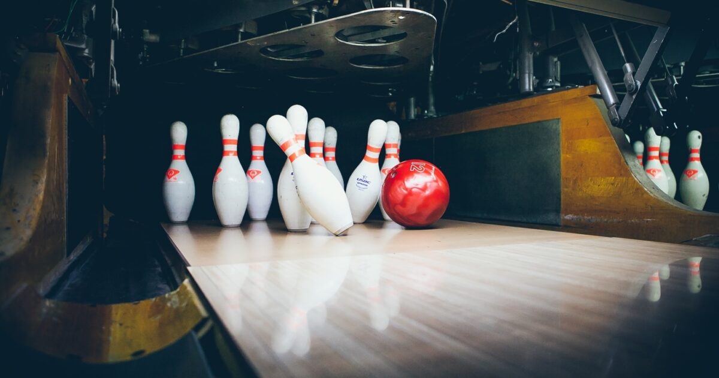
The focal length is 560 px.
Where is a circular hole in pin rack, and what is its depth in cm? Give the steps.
Pixel: (370, 35)
Edge pixels: (334, 36), (406, 35)
Apparent size = sqrt((406 - 334)**2 + (36 - 35)**2) = 72 px
Real size ~ 21.3 cm
Depth = focal length * real size / apparent size = 560 * 21.3 / 72 = 165.7 cm
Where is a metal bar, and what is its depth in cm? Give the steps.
Pixel: (597, 69)
Edge pixels: (572, 14), (618, 123)
Apparent size = sqrt((618 - 572)**2 + (123 - 14)**2) = 118 px
Real size ~ 36.3 cm
Depth = focal length * real size / apparent size = 560 * 36.3 / 118 = 172.3 cm
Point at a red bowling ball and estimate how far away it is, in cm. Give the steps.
Pixel: (414, 194)
Edge pixels: (387, 213), (443, 173)
Apparent size = sqrt((443 - 387)**2 + (213 - 173)**2) = 69 px
Real size ~ 20.7 cm
Depth = focal length * real size / apparent size = 560 * 20.7 / 69 = 168.0 cm
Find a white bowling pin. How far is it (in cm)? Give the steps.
Pixel: (287, 179)
Edge pixels: (292, 230), (296, 105)
Apparent size = sqrt((296 - 292)**2 + (230 - 105)**2) = 125 px
Real size ~ 37.2 cm
Depth = focal length * real size / apparent size = 560 * 37.2 / 125 = 166.7 cm
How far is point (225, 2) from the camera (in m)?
1.51
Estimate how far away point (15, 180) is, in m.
0.93
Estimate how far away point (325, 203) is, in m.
1.50
